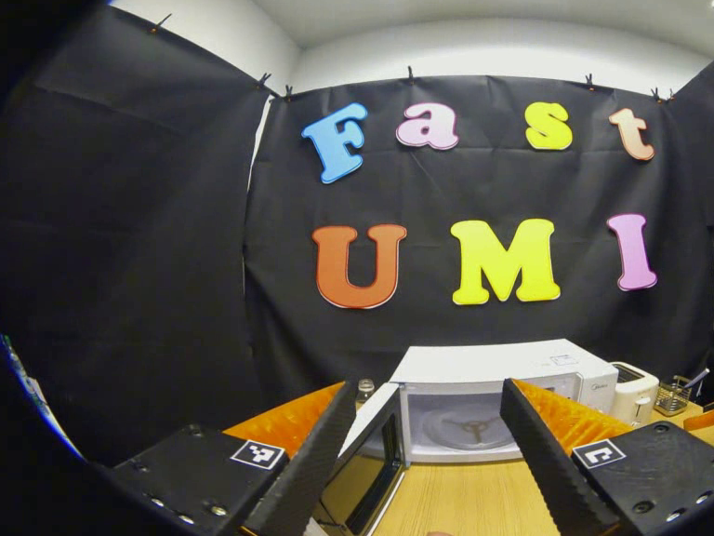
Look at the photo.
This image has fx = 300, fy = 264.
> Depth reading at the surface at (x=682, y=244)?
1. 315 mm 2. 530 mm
2
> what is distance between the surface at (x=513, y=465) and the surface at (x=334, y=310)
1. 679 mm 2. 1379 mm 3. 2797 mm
1
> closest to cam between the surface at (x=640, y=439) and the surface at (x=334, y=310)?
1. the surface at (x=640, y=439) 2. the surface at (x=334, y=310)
1
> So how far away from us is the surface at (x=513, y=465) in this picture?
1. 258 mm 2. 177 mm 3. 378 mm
3
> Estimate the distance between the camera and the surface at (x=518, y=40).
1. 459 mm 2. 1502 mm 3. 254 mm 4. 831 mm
4
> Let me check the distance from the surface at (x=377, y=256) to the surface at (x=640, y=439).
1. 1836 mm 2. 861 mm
2
